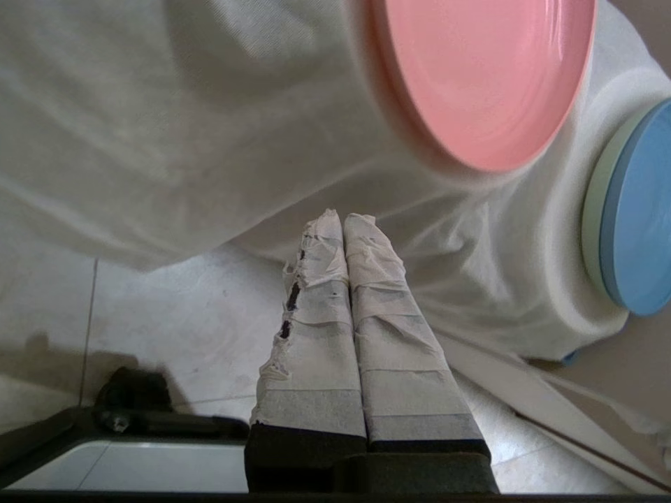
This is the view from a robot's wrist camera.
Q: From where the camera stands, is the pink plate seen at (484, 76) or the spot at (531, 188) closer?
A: the pink plate seen at (484, 76)
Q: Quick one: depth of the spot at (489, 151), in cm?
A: about 27.9cm
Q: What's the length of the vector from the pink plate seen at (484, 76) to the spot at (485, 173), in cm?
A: about 5.9cm
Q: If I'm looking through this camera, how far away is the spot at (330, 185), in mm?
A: about 288mm
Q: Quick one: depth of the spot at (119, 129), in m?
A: about 0.237m
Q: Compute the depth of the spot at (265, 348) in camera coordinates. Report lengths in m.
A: about 0.813m
